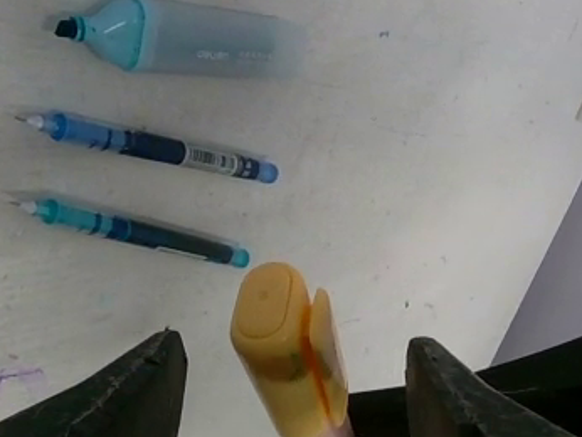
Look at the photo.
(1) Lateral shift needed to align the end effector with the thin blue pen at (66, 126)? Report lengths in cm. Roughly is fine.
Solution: Just about 7 centimeters left.
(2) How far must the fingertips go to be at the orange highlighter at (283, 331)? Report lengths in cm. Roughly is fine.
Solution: Around 2 centimeters, I'd say.
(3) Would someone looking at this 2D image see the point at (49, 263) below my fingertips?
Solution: No.
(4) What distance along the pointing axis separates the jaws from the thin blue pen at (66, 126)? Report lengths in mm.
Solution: About 86 millimeters along the axis.
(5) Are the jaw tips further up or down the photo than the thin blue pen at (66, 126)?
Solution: In the photo, the jaw tips appear further down.
